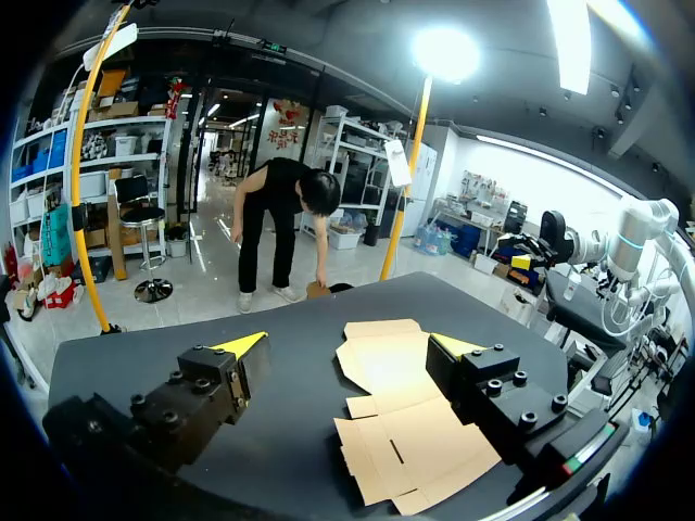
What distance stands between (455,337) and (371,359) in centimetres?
24.9

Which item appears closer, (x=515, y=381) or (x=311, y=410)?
(x=515, y=381)

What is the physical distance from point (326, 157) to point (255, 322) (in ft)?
9.820

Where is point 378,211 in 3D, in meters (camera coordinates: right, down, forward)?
(0.485, -0.729, 3.759)

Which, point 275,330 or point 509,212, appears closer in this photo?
point 275,330

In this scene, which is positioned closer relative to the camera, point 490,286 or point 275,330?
point 275,330

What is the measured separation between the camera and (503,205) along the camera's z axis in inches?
152.30

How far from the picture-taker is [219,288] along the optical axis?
67.45 inches

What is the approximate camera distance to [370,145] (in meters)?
3.318

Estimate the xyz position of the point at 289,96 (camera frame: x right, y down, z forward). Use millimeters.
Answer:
(-856, -2272, 2630)

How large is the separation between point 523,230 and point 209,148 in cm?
679.5

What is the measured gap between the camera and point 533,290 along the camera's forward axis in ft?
10.117

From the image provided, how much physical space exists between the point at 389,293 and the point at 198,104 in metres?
3.011

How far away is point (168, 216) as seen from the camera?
6.545ft

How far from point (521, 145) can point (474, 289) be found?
3.146 metres

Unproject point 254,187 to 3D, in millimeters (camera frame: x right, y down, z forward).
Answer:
(-629, -450, 1391)

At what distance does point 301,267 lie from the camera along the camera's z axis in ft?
7.910

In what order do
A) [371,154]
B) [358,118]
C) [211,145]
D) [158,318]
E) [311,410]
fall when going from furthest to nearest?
[211,145] → [371,154] → [358,118] → [158,318] → [311,410]

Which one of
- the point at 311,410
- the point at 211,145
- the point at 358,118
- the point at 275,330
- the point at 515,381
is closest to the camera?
the point at 515,381

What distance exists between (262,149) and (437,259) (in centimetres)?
319.8

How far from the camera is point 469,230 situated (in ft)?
13.181

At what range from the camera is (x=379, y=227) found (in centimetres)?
368.8

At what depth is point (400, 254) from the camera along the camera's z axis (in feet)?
11.474
